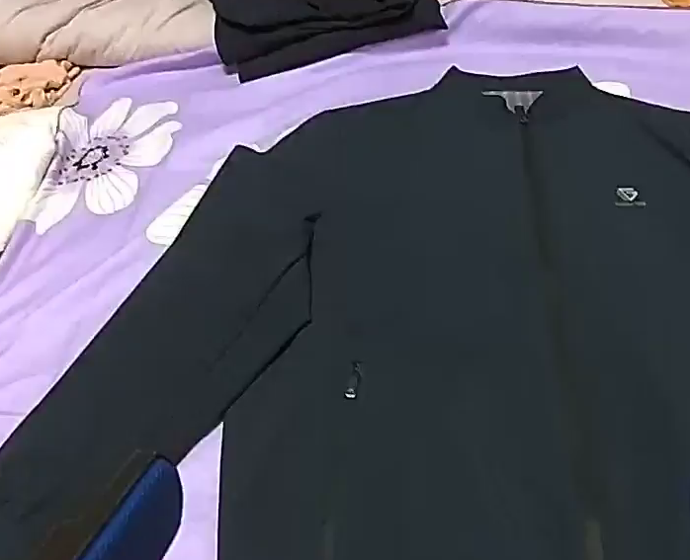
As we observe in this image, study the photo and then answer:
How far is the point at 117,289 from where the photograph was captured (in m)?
0.562

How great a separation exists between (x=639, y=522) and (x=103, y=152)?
0.712 metres

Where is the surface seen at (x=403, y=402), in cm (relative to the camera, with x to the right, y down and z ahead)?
(4.2, 8.9, 43.4)

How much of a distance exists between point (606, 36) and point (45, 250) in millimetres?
762

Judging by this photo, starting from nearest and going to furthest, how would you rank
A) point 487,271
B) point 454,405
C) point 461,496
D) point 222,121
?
point 461,496
point 454,405
point 487,271
point 222,121

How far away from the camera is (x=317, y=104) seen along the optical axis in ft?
2.374

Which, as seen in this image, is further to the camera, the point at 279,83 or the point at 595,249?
the point at 279,83

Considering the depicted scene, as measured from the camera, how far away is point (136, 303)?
0.532 meters

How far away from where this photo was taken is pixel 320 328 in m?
0.491

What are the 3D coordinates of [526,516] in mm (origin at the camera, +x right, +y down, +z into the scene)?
(113, 153, 360)

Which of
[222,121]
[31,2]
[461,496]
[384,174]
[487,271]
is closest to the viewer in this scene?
[461,496]

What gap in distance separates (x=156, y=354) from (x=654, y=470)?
39.3 cm

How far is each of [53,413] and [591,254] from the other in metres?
0.483

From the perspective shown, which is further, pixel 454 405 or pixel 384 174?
pixel 384 174

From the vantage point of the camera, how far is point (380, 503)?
38.3 centimetres

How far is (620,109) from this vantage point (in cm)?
63.2

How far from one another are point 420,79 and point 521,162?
0.211 m

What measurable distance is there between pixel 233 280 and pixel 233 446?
15.1cm

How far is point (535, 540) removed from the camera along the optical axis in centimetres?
34.6

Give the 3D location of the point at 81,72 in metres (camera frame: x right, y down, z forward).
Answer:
(-0.437, -0.330, 0.885)

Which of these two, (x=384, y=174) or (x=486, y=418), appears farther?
(x=384, y=174)

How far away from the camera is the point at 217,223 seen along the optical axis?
565mm

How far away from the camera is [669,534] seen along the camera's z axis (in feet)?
1.076
